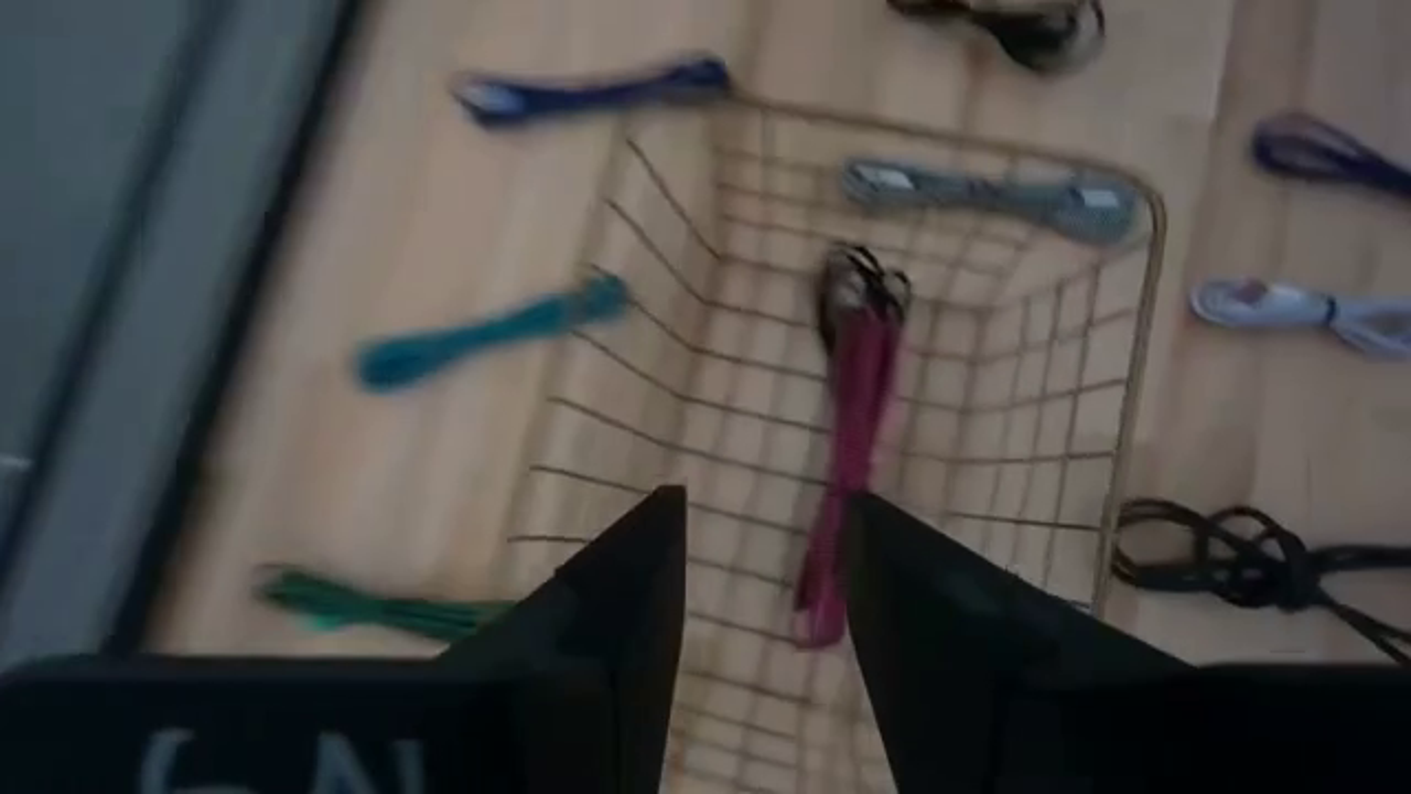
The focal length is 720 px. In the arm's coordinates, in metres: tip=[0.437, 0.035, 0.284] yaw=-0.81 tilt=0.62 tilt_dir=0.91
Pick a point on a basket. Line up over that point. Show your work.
Basket: pixel (688, 389)
Going straight down, the gripper lands at: (788, 575)
Gap right in the image ≈ -0.053 m
Gap up in the image ≈ 0.104 m
Image right, in the arm's axes = (cos(yaw), sin(yaw)) = (cos(-0.81), sin(-0.81)) = (0.689, -0.724)
Image up, in the arm's axes = (-sin(yaw), cos(yaw)) = (0.724, 0.689)
Move = gap right · image right + gap up · image up = -0.053 · (0.689, -0.724) + 0.104 · (0.724, 0.689) = (0.039, 0.110) m
Goal = tip + move = (0.437, 0.035) + (0.039, 0.110) = (0.476, 0.145) m
Distance to move = √(0.039² + 0.110²) = 0.117 m
Lined up before the move (within 0.02 m)? 0.117 ≥ 0.02, so no
